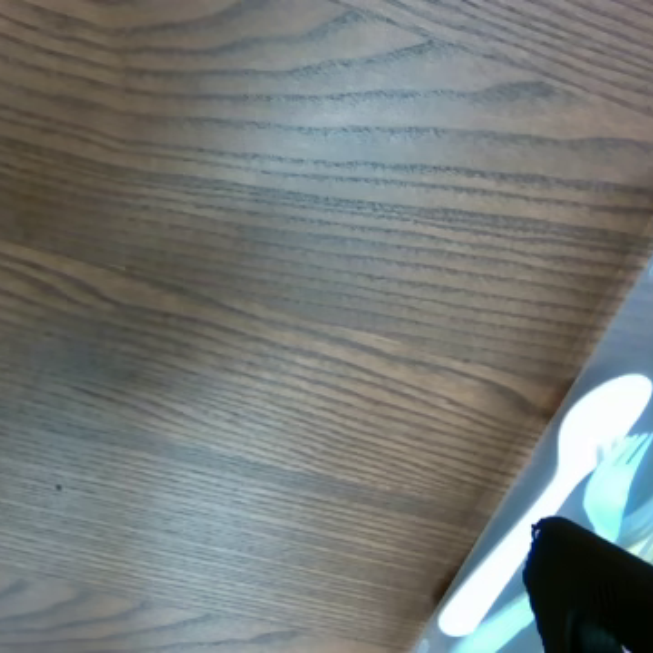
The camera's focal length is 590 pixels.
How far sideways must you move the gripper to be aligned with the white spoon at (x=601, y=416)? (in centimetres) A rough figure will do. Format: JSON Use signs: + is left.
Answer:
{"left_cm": -17}
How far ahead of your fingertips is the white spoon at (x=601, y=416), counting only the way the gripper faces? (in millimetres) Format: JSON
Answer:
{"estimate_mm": 157}
